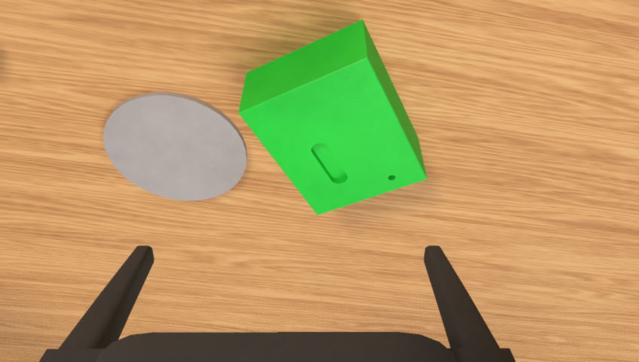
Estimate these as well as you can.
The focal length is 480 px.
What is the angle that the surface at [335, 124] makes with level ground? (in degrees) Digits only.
0

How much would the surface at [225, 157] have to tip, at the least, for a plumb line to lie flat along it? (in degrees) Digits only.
90

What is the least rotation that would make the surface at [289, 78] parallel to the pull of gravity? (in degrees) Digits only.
0

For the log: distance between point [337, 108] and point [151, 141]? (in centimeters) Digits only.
14

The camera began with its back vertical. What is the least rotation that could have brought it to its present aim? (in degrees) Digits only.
45

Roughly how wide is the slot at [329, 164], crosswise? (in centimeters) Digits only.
1

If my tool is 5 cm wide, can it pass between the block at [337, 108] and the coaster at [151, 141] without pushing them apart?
no

